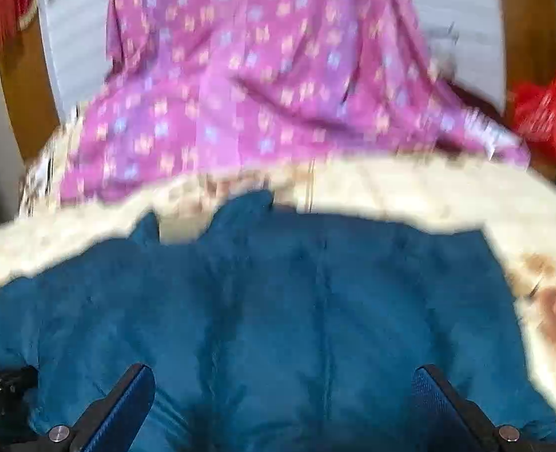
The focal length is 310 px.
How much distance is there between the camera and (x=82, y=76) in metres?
0.949

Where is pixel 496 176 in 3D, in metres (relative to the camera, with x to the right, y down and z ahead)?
(0.426, -0.118, 0.491)

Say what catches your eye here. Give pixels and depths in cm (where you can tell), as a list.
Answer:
- red bag (550, 115)
- jacket (301, 315): 16.1 cm

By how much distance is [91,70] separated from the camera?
936mm

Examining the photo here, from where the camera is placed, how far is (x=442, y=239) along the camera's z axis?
0.205 m

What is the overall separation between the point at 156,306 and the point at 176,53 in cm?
92.3

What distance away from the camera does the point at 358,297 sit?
166 mm

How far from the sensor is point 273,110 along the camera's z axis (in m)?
0.848

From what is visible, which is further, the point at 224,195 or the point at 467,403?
the point at 224,195

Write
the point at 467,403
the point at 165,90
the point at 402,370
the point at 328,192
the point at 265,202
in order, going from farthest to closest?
the point at 165,90, the point at 328,192, the point at 265,202, the point at 402,370, the point at 467,403

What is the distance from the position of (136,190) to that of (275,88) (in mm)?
473

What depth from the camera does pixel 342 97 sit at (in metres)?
0.810

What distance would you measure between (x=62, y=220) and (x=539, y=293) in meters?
0.839

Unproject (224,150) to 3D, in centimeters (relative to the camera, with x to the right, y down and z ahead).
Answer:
(-13.3, -19.3, 75.3)

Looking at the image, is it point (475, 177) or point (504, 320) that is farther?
point (475, 177)

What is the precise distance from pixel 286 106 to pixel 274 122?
6.0cm

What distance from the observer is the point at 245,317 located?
16.3cm

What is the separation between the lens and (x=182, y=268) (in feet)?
0.655
